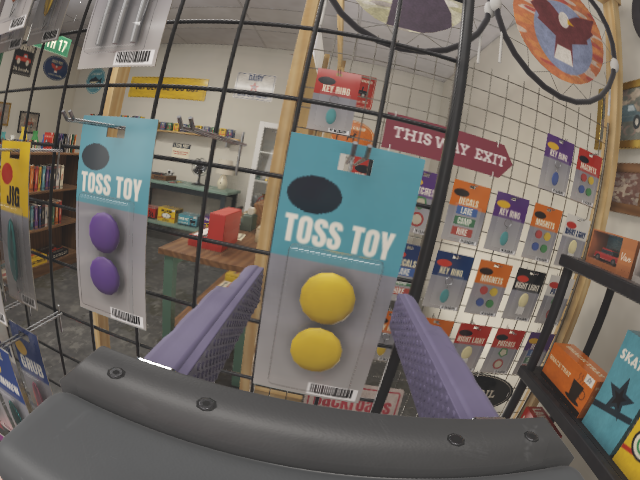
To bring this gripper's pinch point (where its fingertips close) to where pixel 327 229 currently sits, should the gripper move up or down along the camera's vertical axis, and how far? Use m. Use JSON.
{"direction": "up", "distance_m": 0.044}

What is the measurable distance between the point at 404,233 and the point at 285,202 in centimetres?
8.3

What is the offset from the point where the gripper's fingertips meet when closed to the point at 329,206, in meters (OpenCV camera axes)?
(0.001, -0.059, 0.012)

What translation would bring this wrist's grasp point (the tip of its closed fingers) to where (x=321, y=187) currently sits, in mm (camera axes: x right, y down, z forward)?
(-4, -71, 9)

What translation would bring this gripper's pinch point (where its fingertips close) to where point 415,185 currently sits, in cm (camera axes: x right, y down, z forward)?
(5.8, -7.3, 0.5)

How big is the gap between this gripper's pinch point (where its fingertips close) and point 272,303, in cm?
5.1

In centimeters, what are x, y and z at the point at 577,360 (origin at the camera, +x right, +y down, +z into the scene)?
(79.7, 37.3, 75.1)

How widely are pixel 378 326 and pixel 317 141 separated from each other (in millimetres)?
138

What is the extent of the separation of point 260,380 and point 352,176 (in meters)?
0.178

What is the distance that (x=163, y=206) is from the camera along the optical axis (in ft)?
14.901

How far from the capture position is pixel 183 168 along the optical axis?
15.544 feet

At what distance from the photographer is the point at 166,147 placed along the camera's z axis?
4685mm

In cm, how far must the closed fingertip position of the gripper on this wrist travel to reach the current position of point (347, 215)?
5.6

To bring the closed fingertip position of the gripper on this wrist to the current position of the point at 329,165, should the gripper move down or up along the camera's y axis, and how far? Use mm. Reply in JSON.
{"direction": "up", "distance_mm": 85}

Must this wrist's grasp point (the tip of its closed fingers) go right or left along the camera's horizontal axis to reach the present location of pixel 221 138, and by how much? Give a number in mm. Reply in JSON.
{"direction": "left", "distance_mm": 78}

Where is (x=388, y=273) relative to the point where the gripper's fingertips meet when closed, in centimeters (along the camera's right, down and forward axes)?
(4.3, -1.3, 2.0)

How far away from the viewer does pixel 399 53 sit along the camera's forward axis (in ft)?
12.010

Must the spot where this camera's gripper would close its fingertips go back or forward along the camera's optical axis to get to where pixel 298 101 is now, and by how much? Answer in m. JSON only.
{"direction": "forward", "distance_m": 0.081}

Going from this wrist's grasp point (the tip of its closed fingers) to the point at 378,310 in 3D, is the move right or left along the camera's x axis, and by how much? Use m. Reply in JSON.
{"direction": "right", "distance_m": 0.037}

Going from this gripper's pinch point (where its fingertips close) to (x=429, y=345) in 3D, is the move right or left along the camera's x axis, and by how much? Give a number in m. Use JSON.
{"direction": "right", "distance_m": 0.044}
